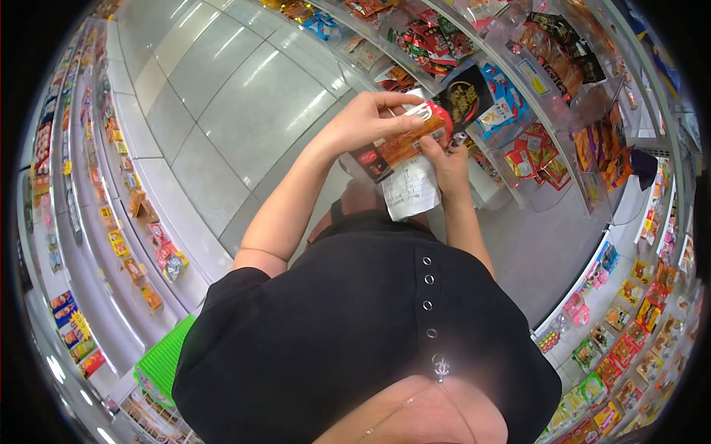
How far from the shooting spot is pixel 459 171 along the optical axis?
30.3 cm

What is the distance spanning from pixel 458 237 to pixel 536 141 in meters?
0.52

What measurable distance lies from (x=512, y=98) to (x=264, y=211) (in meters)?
0.74

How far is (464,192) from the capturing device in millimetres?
319

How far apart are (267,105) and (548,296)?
2.75 metres

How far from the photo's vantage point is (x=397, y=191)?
33.8 cm

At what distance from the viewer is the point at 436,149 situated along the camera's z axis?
28.2 centimetres

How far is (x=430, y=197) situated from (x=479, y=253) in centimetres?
13.9

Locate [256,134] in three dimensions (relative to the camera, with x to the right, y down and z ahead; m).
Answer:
(-0.647, -0.566, 1.202)

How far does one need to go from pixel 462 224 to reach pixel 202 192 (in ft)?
5.15

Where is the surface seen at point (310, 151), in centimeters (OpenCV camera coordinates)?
(-6.3, -9.2, 26.2)

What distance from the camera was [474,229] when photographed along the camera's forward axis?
34.1 cm

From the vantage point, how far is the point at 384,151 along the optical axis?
29.1cm

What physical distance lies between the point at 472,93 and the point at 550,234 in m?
1.55

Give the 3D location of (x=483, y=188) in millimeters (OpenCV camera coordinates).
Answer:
(509, -161, 858)

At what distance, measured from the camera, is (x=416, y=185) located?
314 millimetres

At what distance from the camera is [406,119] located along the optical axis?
25.1 cm

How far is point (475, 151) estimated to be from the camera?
0.81 meters
